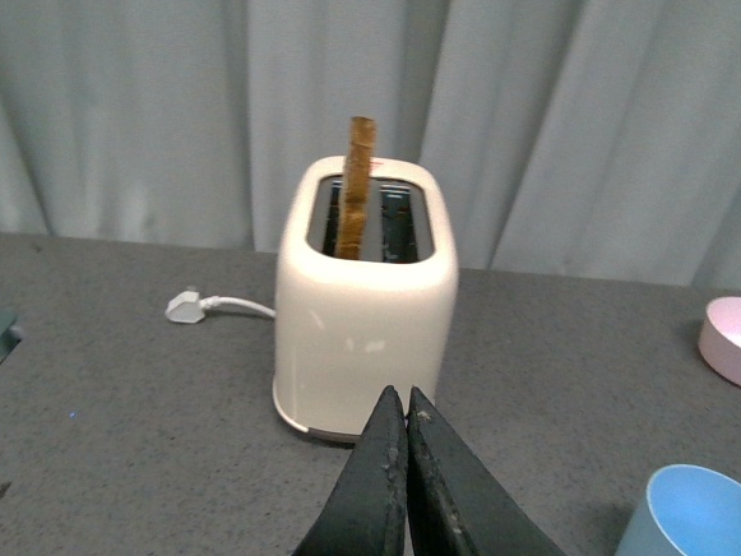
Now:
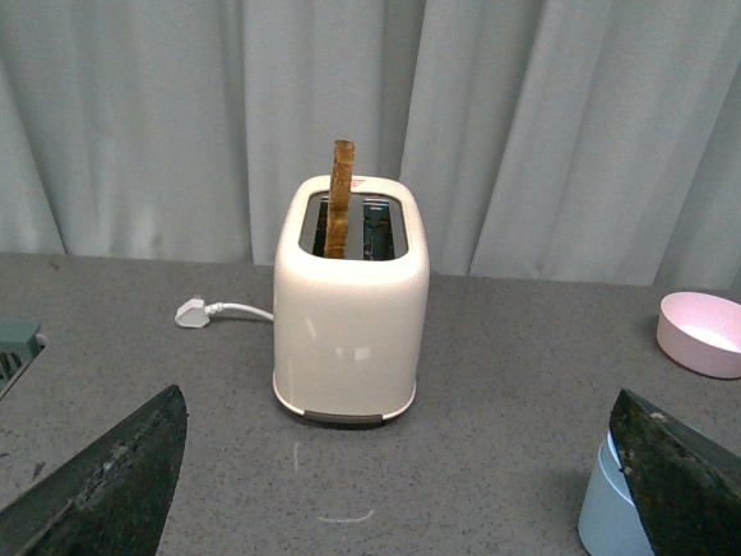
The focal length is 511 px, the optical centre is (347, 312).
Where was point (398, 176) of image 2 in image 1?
[417, 158]
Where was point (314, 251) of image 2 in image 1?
[324, 247]
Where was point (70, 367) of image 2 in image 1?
[47, 367]
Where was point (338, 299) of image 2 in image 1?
[352, 306]
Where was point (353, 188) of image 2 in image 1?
[371, 173]
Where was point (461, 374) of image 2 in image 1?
[483, 384]
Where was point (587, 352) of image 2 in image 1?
[622, 362]
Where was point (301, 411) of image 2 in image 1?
[305, 428]
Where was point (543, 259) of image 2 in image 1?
[573, 254]
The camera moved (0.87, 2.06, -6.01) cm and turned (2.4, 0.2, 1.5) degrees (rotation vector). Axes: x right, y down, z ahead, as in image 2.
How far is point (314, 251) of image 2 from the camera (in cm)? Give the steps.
In image 1: (324, 247)
Lens distortion: small
With the camera's turn undone = (324, 247) rotated by (-2.4, -0.2, -1.5) degrees = (321, 269)
Shift in y = 269 - 251 = 18 px
Pixels from centre = 269 - 312 = -43 px
Depth = (focal length × move down - pixels from centre × move ahead) / shift = (511 × 2.06 - (-43) × (-6.01)) / 18 = (1052.66 - 258.43) / 18 = 794.23 / 18 = 44.1 cm
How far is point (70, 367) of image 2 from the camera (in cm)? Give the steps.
In image 1: (47, 367)
Lens distortion: small
With the camera's turn undone = (47, 367) rotated by (-2.4, -0.2, -1.5) degrees = (45, 397)
Shift in y = 397 - 367 = 30 px
Pixels from centre = 397 - 312 = 85 px
Depth = (focal length × move down - pixels from centre × move ahead) / shift = (511 × 2.06 - 85 × (-6.01)) / 30 = (1052.66 - (-510.85)) / 30 = 1563.51 / 30 = 52.1 cm
